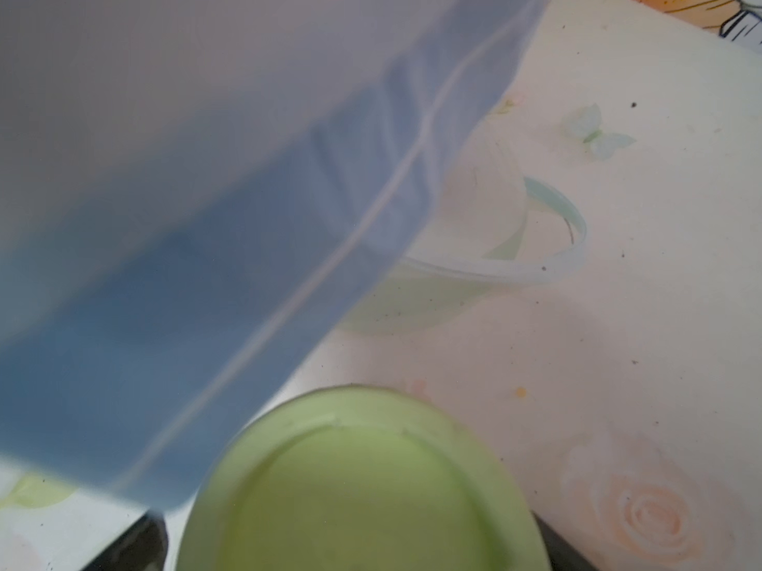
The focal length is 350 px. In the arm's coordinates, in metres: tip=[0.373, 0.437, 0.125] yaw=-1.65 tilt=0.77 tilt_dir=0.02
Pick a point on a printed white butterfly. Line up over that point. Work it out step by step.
Printed white butterfly: pixel (604, 143)
Going straight down, the gripper lands at: (354, 480)
Offset right in the image ~ 0.177 m
Offset up in the image ~ 0.210 m
Image right, in the arm's axes = (cos(yaw), sin(yaw)) = (cos(-1.65), sin(-1.65)) = (-0.079, -0.997)
Image up, in the arm's axes = (-sin(yaw), cos(yaw)) = (0.997, -0.079)
Move = offset right * image right + offset up * image up = 0.177 * (-0.079, -0.997) + 0.210 * (0.997, -0.079) = (0.195, -0.193) m
New position = tip + move = (0.373, 0.437) + (0.195, -0.193) = (0.568, 0.244) m
Distance to move = sqrt(0.195**2 + (-0.193)**2) = 0.274 m
Already lined up (within 0.02 m)? 0.274 >= 0.02, so no
